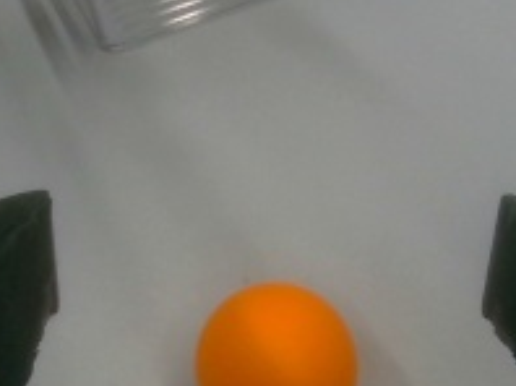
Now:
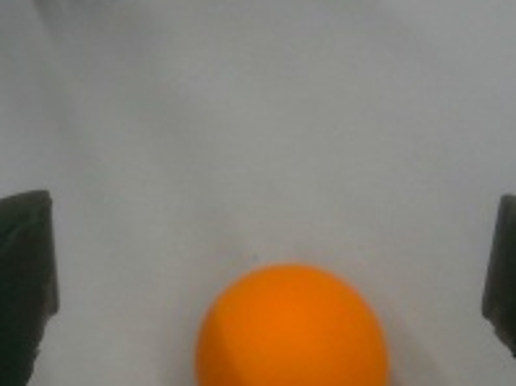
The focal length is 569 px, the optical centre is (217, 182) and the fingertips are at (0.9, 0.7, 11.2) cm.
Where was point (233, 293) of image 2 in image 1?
[227, 306]
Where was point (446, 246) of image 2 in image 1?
[422, 265]
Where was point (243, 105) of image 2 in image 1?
[235, 146]
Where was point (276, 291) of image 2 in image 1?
[263, 303]
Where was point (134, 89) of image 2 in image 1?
[137, 133]
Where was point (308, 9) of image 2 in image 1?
[293, 61]
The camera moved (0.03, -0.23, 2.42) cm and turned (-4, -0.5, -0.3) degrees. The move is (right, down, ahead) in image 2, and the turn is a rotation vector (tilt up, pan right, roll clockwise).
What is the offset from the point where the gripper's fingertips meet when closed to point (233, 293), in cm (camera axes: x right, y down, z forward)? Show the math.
Same point in image 1: (227, 306)
Lens distortion: small
Without the rotation = (227, 306) rotated by (4, 0.5, 0.3) degrees = (231, 265)
Parallax in y = 265 - 293 = -28 px
Pixels from centre = 265 - 182 = 83 px
Depth = (focal length × move down - pixels from centre × move ahead) / parallax = (569 × (-0.23) - 83 × 2.42) / (-28) = (-130.87 - 200.86) / (-28) = -331.73 / (-28) = 11.8 cm
Right of the camera = (x - centre x) × depth / focal length = (233 - 217) × 11.8 / 569 = 0.3 cm
Down from the camera = (y - centre y) × depth / focal length = (293 - 182) × 11.8 / 569 = 2.3 cm
Offset = (right, down, depth) - fingertips = (0.3, 2.3, 11.8) - (0.9, 0.7, 11.2) = (-0.6, 1.6, 0.6) cm
Between the fingers? no
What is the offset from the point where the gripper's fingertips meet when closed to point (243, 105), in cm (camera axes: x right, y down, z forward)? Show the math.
Same point in image 1: (235, 146)
Lens distortion: small
Without the rotation = (235, 146) rotated by (4, 0.5, 0.3) degrees = (240, 106)
Parallax in x = 240 - 243 = -3 px, too small to triangulate
Depth by eye ≈ 19.8 cm
Right of the camera = (x - centre x) × depth / focal length = (243 - 217) × 19.8 / 569 = 0.9 cm
Down from the camera = (y - centre y) × depth / focal length = (105 - 182) × 19.8 / 569 = -2.7 cm
Offset = (right, down, depth) - fingertips = (0.9, -2.7, 19.8) - (0.9, 0.7, 11.2) = (0.0, -3.4, 8.6) cm
Between the fingers? no
